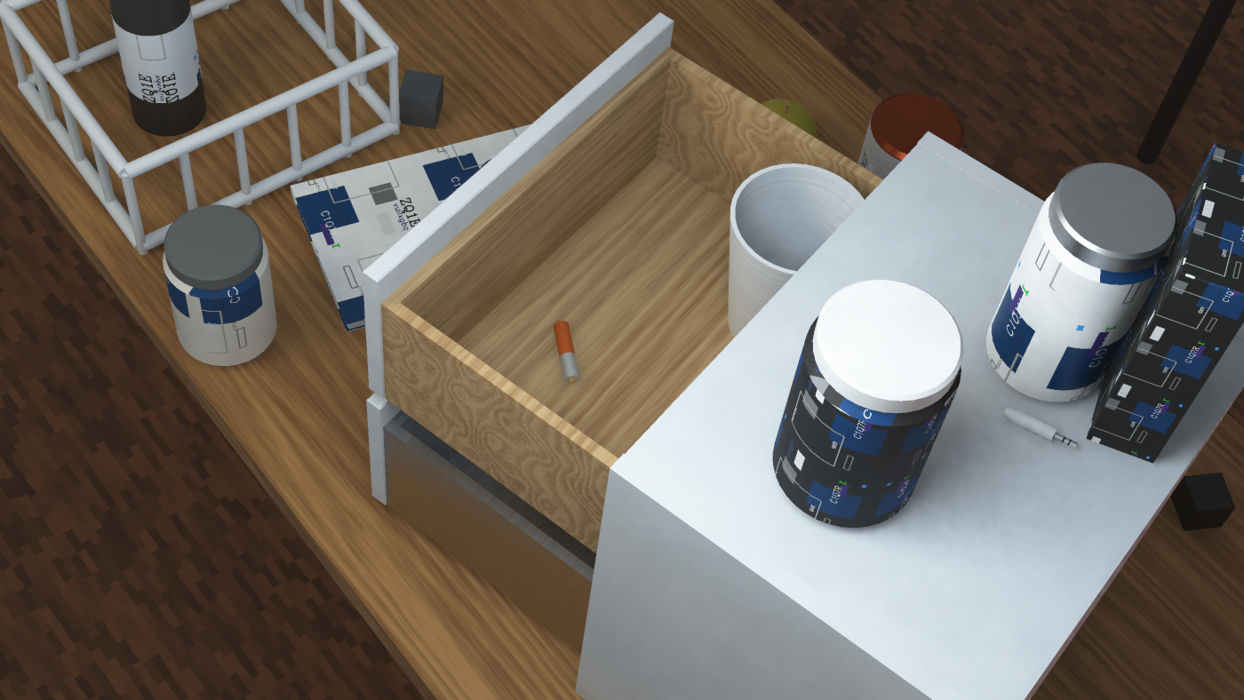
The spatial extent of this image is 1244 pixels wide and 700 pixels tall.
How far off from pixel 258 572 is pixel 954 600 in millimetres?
1210

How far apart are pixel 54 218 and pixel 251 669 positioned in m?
0.682

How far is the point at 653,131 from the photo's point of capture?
1.243 meters

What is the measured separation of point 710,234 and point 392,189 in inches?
12.33

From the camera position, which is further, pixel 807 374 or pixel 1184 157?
pixel 1184 157

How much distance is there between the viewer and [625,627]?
108.2 centimetres

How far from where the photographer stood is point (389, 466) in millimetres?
1211

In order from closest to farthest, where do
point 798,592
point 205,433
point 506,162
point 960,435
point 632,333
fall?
point 798,592
point 960,435
point 506,162
point 632,333
point 205,433

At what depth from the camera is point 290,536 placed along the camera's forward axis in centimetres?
201.6

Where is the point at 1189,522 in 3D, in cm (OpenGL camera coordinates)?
(41.8, -12.7, -130.7)

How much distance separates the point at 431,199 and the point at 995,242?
518 millimetres

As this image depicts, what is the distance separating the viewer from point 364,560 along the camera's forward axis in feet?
4.089

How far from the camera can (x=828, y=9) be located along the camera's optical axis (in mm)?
2577

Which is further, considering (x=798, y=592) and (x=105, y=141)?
(x=105, y=141)

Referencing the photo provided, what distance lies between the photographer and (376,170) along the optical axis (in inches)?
56.55

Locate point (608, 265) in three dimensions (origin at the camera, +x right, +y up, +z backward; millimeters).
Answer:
(-9, 58, -1216)

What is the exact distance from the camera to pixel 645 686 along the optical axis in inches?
44.13
